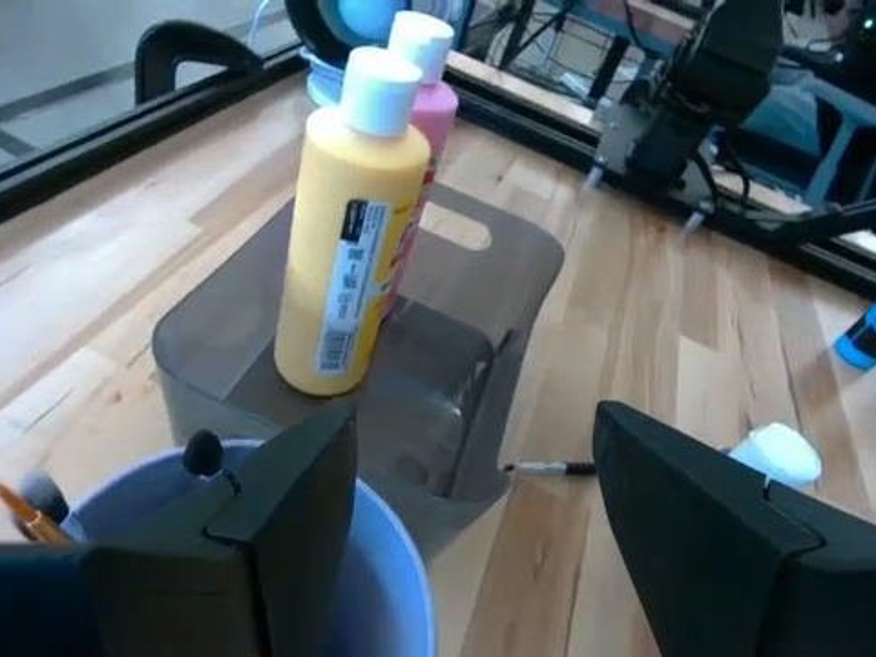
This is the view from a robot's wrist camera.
Q1. Fingertips to the white cap at (422,33), what's the distance? A rough figure will do. Tell me briefly.
A1. Distance is 211 mm.

Q2. Is the pointing axis of your fingers within 30 mm of the yellow bottle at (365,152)?
A2. No

Q3. How far forward, along the gripper's axis, is the yellow bottle from the tips of the jaws? A rough figure will do. Tell me briefly.
A3. 133 mm ahead.

